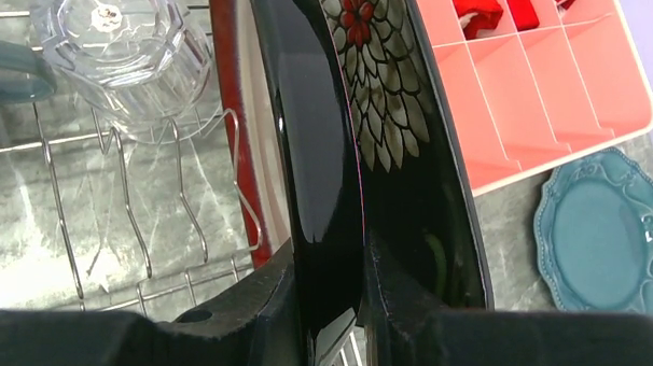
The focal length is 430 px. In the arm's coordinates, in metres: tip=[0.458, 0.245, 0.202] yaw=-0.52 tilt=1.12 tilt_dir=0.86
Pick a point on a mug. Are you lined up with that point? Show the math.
Mug: pixel (27, 79)
Going straight down, the gripper lands at: (262, 258)
Error right in the image ≈ -0.141 m
Error up in the image ≈ 0.091 m
Image right, in the arm's axes = (cos(yaw), sin(yaw)) = (cos(-0.52), sin(-0.52)) = (0.868, -0.497)
Image up, in the arm's axes = (-sin(yaw), cos(yaw)) = (0.497, 0.868)
Move = error right × image right + error up × image up = -0.141 × (0.868, -0.497) + 0.091 × (0.497, 0.868) = (-0.077, 0.149) m
Goal = tip + move = (0.458, 0.245) + (-0.077, 0.149) = (0.381, 0.394) m
Length of the move = √((-0.077)² + 0.149²) = 0.168 m
Lined up (within 0.02 m)? 0.168 ≥ 0.02, so no
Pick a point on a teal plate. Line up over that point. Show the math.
Teal plate: pixel (609, 258)
Going straight down, the gripper lands at: (262, 258)
Error right in the image ≈ 0.366 m
Error up in the image ≈ 0.005 m
Image right, in the arm's axes = (cos(yaw), sin(yaw)) = (cos(-0.52), sin(-0.52)) = (0.868, -0.497)
Image up, in the arm's axes = (-sin(yaw), cos(yaw)) = (0.497, 0.868)
Move = error right × image right + error up × image up = 0.366 × (0.868, -0.497) + 0.005 × (0.497, 0.868) = (0.320, -0.178) m
Goal = tip + move = (0.458, 0.245) + (0.320, -0.178) = (0.778, 0.067) m
Length of the move = √(0.320² + (-0.178)²) = 0.366 m
Lined up to begin with (within 0.02 m)? 0.366 ≥ 0.02, so no
